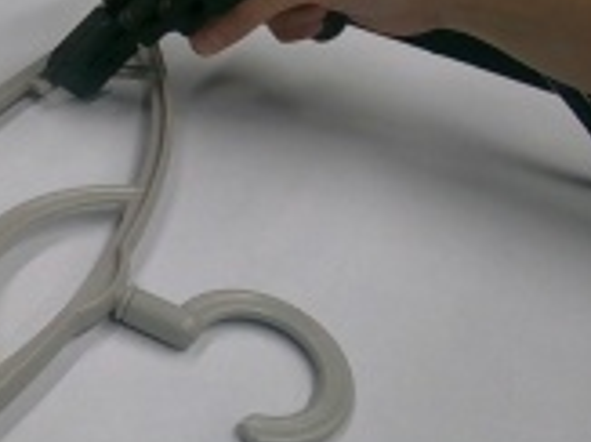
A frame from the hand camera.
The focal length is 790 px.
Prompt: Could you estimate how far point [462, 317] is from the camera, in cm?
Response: approximately 32.6cm

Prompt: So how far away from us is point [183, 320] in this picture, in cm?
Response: approximately 26.8cm

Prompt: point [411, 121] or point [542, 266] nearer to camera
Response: point [542, 266]

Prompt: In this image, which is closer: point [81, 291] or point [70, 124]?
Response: point [81, 291]

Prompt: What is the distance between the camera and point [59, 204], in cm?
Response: approximately 30.4cm

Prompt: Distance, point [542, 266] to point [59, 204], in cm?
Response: approximately 21.3cm

